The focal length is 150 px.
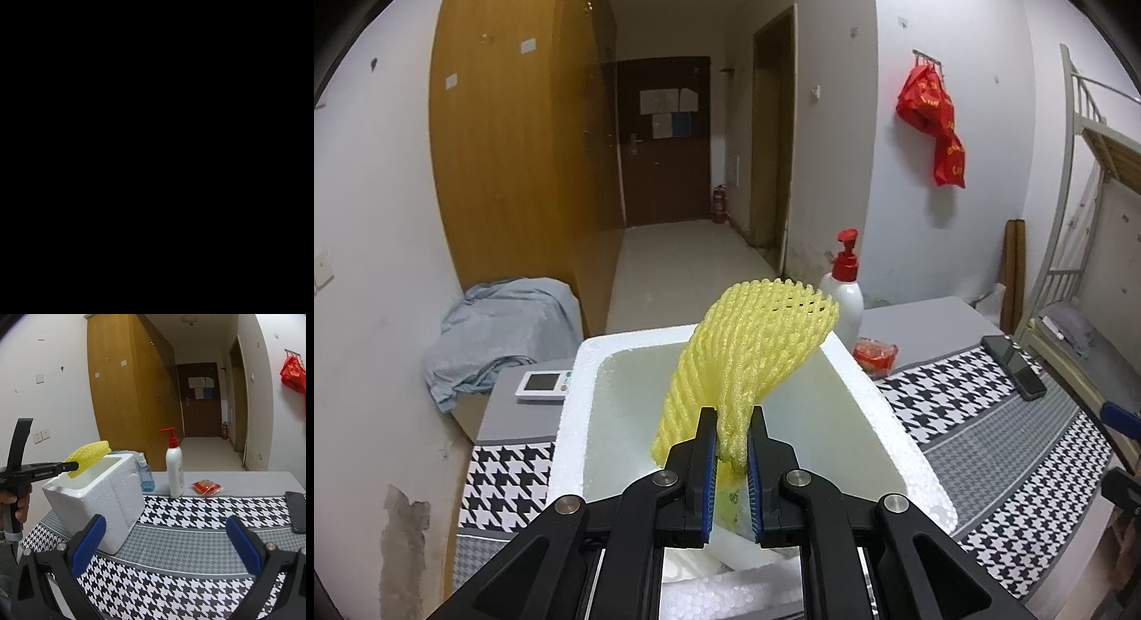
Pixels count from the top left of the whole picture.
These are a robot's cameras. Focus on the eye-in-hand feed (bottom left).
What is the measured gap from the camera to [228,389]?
267.7cm

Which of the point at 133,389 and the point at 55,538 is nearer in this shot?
the point at 55,538

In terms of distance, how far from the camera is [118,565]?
0.238m

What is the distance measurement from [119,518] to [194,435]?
3.816 metres

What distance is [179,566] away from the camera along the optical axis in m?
0.219

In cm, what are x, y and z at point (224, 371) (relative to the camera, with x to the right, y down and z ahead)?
(167.9, -237.9, 264.3)

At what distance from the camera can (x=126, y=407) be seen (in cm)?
140.3

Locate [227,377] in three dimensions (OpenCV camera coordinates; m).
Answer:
(1.589, -2.016, 2.412)

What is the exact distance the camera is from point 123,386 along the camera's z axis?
1303mm

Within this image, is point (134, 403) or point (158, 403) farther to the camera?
point (158, 403)

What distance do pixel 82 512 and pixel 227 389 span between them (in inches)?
140.20

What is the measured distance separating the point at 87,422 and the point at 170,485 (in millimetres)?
1436

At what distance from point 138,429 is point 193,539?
1341mm

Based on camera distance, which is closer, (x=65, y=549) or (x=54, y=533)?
(x=65, y=549)

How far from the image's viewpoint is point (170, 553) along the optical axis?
249 mm

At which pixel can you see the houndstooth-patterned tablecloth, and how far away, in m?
(189, 549), 0.249 m

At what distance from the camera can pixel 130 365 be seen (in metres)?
1.178

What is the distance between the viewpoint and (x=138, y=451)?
1.594 metres
